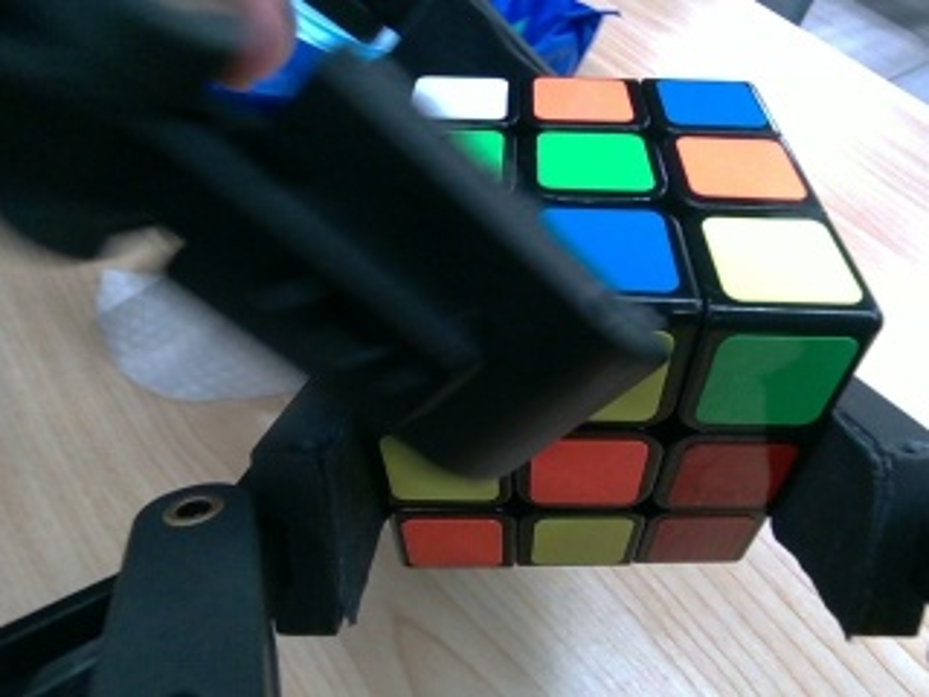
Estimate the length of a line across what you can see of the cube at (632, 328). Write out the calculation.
Actual size ≈ 6.8 cm
Edges: (632, 82), (632, 561)
Apparent size = 561 - 82 = 479 px
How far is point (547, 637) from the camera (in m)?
0.148
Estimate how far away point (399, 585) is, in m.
0.148
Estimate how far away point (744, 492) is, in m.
0.086
